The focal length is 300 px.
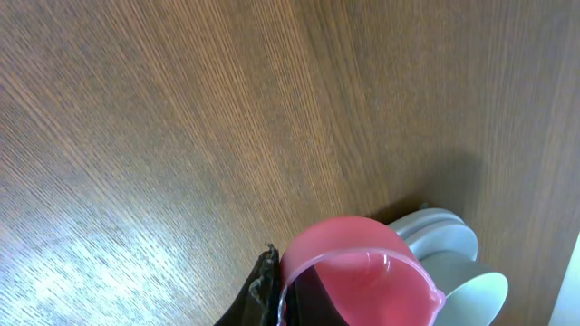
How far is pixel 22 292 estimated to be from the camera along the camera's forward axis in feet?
0.661

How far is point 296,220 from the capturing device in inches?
10.48

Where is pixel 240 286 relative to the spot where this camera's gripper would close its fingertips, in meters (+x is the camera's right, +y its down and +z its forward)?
(-0.046, 0.081, 0.179)

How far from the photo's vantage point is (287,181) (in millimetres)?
245

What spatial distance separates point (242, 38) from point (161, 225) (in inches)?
5.75

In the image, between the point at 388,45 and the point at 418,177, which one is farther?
the point at 418,177

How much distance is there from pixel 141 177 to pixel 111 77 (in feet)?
0.217

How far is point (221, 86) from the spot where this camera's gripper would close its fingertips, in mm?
137

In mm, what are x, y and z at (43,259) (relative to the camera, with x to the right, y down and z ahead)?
(-167, 65, 197)

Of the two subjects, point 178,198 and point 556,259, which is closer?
point 178,198

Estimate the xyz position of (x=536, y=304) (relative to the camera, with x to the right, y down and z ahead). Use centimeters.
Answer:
(51.7, 29.7, 61.1)

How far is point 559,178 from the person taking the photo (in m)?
0.421

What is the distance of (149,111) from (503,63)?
0.317m

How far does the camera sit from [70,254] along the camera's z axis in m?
0.202

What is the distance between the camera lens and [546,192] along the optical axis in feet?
1.391

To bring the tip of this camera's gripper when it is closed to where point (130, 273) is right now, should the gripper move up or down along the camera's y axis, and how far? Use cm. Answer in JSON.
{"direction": "down", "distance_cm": 5.2}

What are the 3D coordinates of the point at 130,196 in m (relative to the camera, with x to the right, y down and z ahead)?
(-0.110, 0.022, 0.202)

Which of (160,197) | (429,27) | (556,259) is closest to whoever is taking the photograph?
(160,197)

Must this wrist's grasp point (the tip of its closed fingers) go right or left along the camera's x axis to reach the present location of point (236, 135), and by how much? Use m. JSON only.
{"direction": "left", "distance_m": 0.037}

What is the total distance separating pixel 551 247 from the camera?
517mm

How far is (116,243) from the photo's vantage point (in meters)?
0.212

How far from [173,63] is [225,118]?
0.047 m

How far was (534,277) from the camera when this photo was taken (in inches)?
21.33

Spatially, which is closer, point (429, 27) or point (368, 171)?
point (429, 27)

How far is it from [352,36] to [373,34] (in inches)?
0.74

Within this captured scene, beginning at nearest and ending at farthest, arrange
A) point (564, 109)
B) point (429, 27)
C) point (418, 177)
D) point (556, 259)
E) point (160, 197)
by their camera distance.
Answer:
point (160, 197) → point (429, 27) → point (418, 177) → point (564, 109) → point (556, 259)

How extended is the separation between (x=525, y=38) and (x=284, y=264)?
33.7cm
